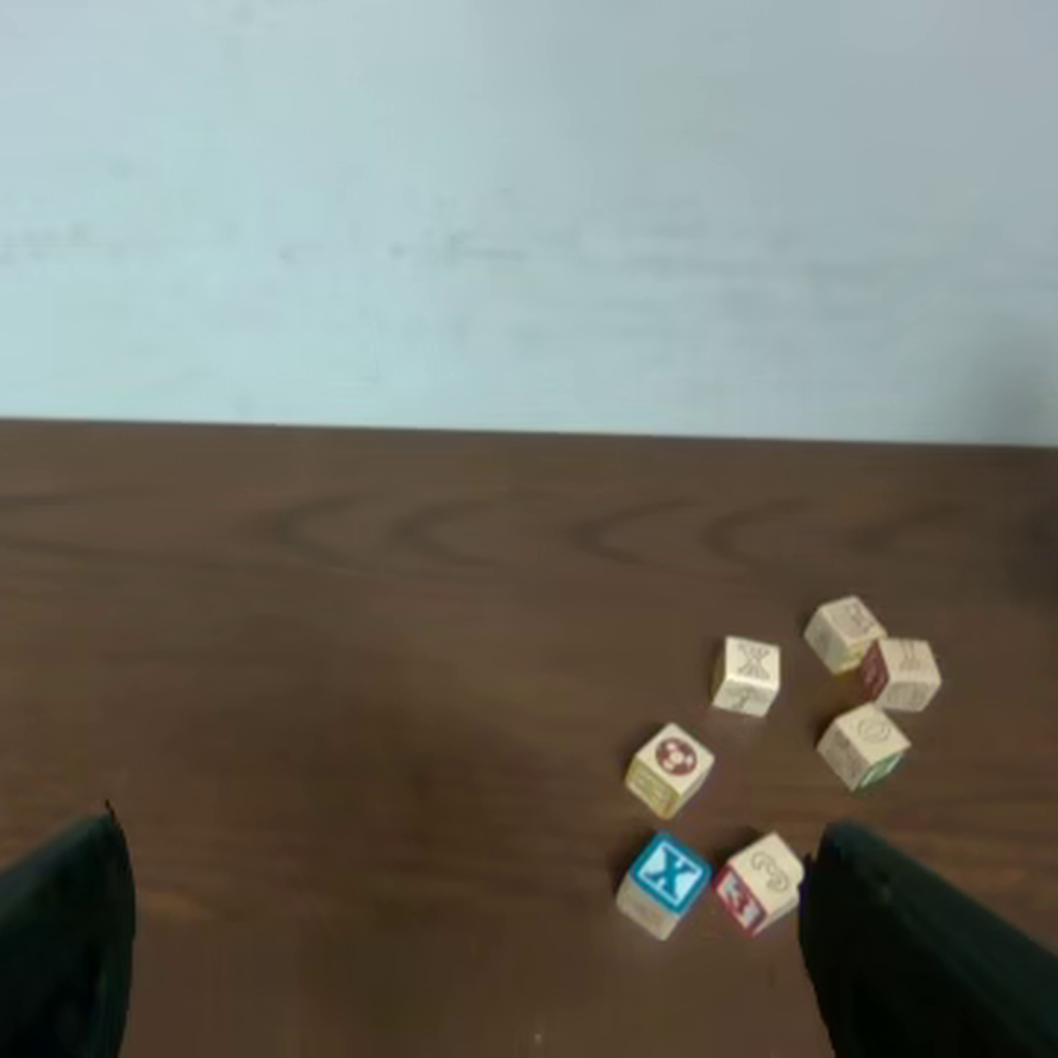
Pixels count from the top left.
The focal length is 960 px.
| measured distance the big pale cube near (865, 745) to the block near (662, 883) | 0.141 meters |
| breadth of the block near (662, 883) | 0.031 meters |
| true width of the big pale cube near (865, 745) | 0.039 meters |
